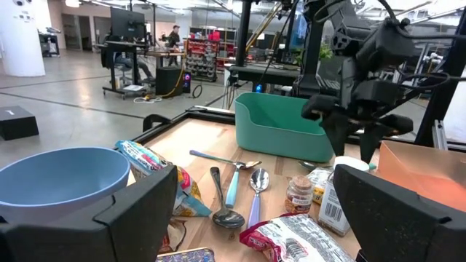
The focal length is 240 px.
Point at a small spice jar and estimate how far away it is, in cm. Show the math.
Pixel: (298, 200)
Opposite edges: (287, 194), (312, 194)
Apparent size = 312 - 287 = 25 px
Physical size ~ 3.7 cm
Depth = focal length * physical size / apparent size = 240 * 3.7 / 25 = 35.5 cm
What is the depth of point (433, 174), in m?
0.56
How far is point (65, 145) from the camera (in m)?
2.48
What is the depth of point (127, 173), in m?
0.30
